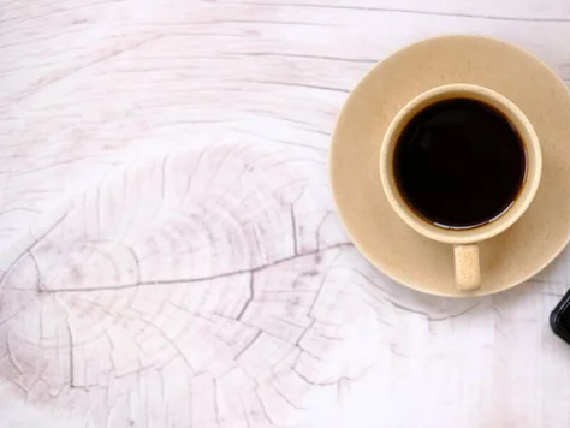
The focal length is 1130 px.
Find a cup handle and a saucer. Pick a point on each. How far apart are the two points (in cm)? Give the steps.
Cup handle: at (467, 267), depth ≈ 60.0 cm
Saucer: at (491, 75), depth ≈ 64.0 cm
Difference in the image plane ≈ 10.8 cm
Depth difference = 64.0 - 60.0 = 4.0 cm
Distance = √(difference in the image plane² + depth difference²) = √(10.8² + 4.0²) = 11.5 cm
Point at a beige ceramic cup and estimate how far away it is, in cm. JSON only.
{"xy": [474, 233], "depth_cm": 61.7}
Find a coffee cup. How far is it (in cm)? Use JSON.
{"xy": [459, 168], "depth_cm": 64.4}
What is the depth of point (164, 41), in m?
0.693
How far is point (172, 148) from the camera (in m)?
0.689
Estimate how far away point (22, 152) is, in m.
0.698
